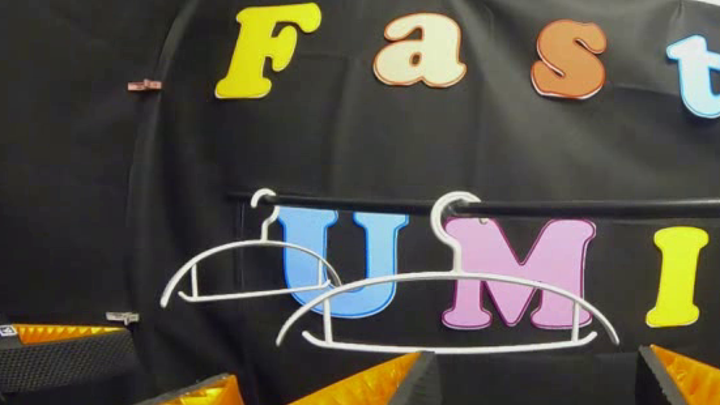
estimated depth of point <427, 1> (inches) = 39.6
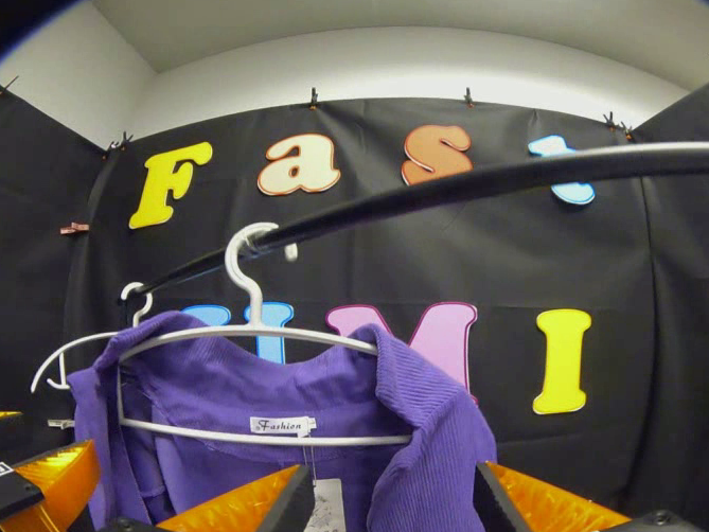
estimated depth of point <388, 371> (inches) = 8.7
